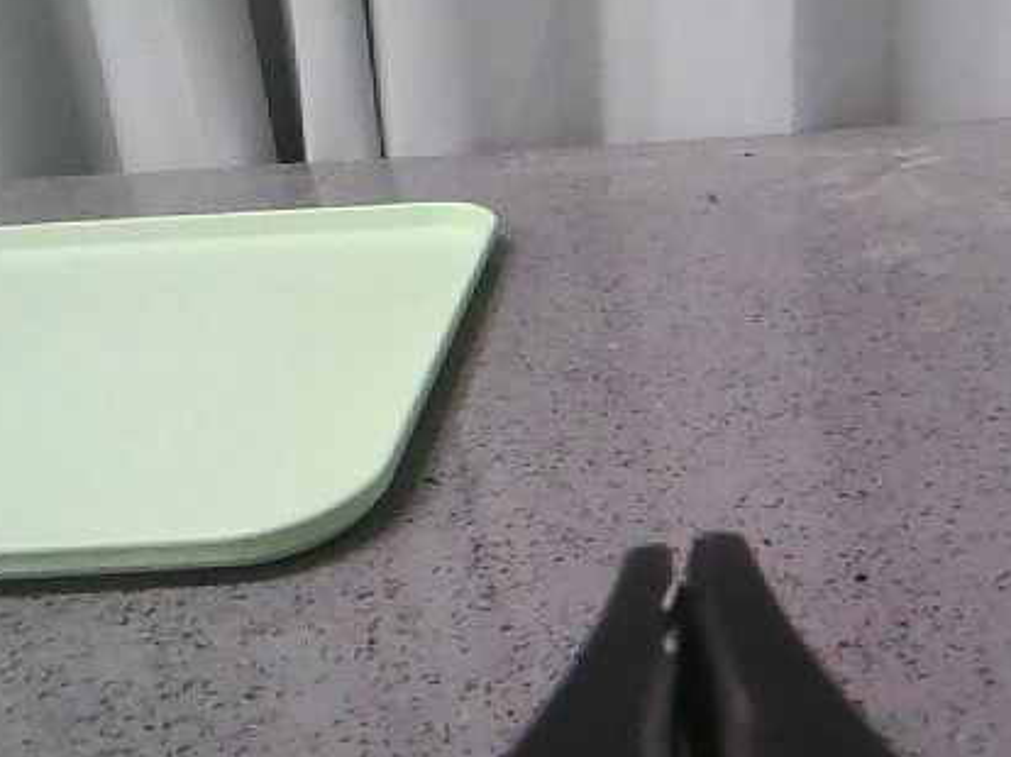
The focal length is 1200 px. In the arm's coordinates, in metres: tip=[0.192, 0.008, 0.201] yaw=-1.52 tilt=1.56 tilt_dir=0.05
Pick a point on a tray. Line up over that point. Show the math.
Tray: pixel (125, 382)
Spot straight below the gripper: below the picture
Error right in the picture ~ -0.203 m
Error up in the picture ~ 0.273 m
Picture right, in the arm's axes = (cos(yaw), sin(yaw)) = (cos(-1.52), sin(-1.52)) = (0.051, -0.999)
Picture up, in the arm's axes = (-sin(yaw), cos(yaw)) = (0.999, 0.051)
Move = error right * picture right + error up * picture up = -0.203 * (0.051, -0.999) + 0.273 * (0.999, 0.051) = (0.262, 0.217) m
New position = tip + move = (0.192, 0.008) + (0.262, 0.217) = (0.454, 0.225) m
Length of the move = sqrt(0.262**2 + 0.217**2) = 0.340 m
Lined up before moving (within 0.02 m)? 0.340 >= 0.02, so no
